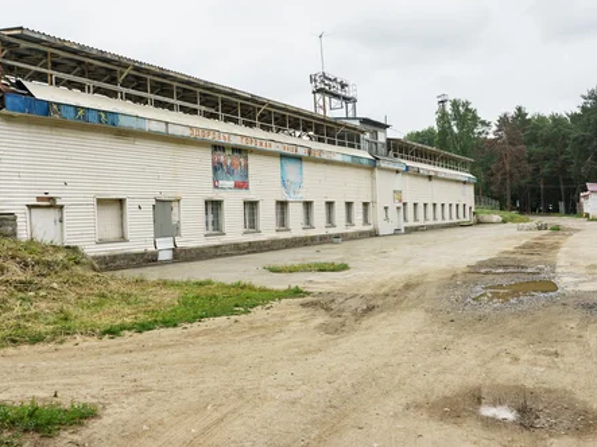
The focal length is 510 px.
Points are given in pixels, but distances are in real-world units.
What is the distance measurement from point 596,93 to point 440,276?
71828 mm

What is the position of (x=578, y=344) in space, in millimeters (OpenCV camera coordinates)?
(3683, 1586, 6859)

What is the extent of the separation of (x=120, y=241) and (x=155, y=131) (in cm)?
428

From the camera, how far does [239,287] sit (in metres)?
11.6

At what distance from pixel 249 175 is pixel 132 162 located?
6.91 meters

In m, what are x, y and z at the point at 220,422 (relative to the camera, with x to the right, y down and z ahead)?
(-0.67, 1.70, 4.34)

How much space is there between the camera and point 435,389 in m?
5.22

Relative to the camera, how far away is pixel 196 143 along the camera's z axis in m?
20.8

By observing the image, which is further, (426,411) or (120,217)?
(120,217)

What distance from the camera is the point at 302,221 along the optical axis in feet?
91.4

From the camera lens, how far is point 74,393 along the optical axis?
479 centimetres

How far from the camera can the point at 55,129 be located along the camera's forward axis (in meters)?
15.6

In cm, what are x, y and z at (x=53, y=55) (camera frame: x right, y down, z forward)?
(-836, -572, 1696)

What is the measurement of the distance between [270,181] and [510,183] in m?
62.7

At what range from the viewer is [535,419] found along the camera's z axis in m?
4.50

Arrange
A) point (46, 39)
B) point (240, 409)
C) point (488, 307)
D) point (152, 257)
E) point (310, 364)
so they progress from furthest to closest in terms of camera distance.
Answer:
point (152, 257)
point (46, 39)
point (488, 307)
point (310, 364)
point (240, 409)

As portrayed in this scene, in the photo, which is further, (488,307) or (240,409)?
(488,307)

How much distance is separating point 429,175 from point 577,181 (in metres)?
43.8

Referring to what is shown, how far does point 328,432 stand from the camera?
4.20m

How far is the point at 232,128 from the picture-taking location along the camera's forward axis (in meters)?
23.5

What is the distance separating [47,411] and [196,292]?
682cm

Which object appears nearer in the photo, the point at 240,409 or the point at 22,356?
the point at 240,409

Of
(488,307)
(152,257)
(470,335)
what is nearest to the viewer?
(470,335)
